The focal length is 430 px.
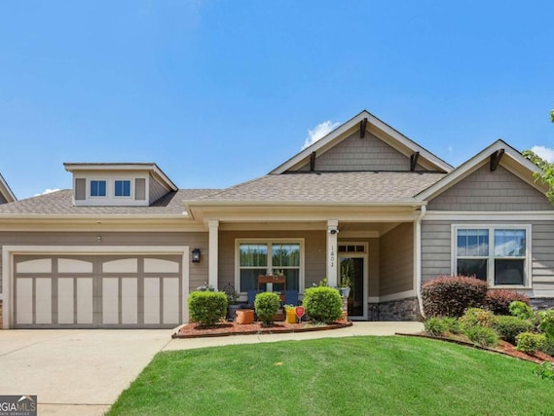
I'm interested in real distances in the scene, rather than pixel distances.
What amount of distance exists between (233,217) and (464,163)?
6.02 m

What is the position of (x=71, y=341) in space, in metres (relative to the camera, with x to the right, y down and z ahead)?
(-4.27, 2.77, 8.93)

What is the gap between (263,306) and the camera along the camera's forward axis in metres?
9.45

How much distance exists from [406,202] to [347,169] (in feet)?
12.2

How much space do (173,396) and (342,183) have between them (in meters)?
8.77

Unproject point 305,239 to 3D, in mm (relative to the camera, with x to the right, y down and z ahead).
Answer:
(835, 917, 12500)

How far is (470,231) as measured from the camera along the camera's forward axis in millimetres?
10792

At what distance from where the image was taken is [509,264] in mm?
10677

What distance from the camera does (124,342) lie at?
28.7ft

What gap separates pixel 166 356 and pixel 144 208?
712cm

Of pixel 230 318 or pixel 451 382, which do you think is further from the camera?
pixel 230 318

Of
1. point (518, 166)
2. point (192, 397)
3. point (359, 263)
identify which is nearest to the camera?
point (192, 397)

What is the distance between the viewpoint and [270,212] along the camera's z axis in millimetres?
11014

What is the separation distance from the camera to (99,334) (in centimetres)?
1022

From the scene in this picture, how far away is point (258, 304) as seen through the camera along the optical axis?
31.2 ft

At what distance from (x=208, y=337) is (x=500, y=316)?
6.04 m

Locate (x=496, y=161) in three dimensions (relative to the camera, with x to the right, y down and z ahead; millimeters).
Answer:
(5526, -1179, 10600)

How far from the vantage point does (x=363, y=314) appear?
13.4 m

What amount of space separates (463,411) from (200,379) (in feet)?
10.1

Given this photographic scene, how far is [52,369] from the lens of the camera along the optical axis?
20.7ft

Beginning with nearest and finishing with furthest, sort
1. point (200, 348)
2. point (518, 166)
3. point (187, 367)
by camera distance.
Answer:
point (187, 367)
point (200, 348)
point (518, 166)

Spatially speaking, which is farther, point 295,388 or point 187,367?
point 187,367

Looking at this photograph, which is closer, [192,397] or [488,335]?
[192,397]
